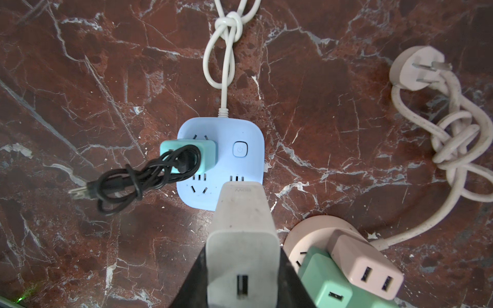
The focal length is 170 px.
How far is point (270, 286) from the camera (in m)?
0.077
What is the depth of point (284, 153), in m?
0.213
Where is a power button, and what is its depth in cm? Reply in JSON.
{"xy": [240, 148], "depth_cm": 18.6}
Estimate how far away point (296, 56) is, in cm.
19.9
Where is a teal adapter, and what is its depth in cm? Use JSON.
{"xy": [206, 145], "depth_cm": 15.1}
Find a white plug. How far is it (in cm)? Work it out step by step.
Pixel: (418, 64)
Edges: (406, 49), (427, 85)
Apparent size = √((427 − 406)² + (85 − 49)²) = 42 px
Physical size ≈ 3.9 cm
Depth = focal length × physical size ÷ apparent size = 170 × 3.9 ÷ 42 = 15.8 cm
